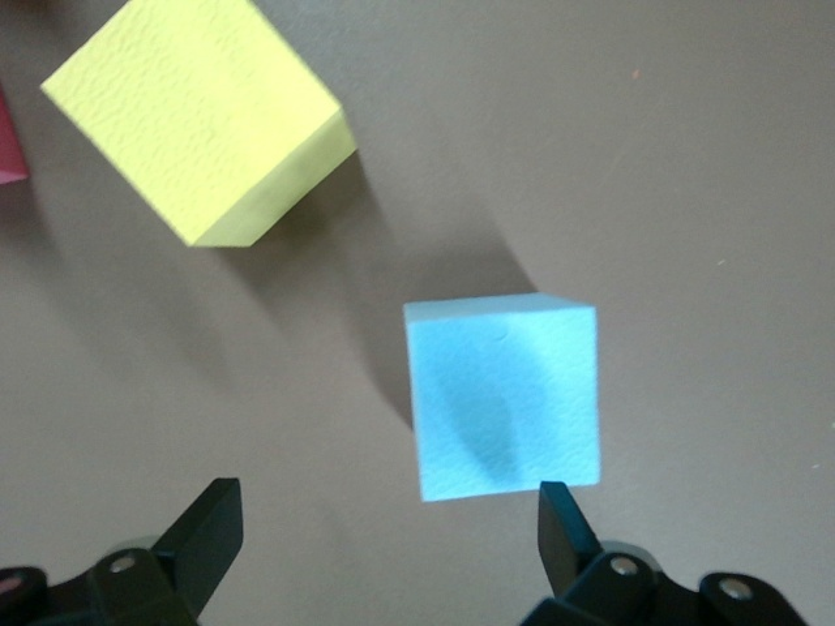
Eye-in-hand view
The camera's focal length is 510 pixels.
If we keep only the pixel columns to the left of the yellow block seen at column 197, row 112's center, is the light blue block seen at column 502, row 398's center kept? no
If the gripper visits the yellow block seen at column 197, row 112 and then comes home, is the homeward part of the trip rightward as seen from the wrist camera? yes
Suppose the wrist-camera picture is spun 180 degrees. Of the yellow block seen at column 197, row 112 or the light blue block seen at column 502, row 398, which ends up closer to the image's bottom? the yellow block
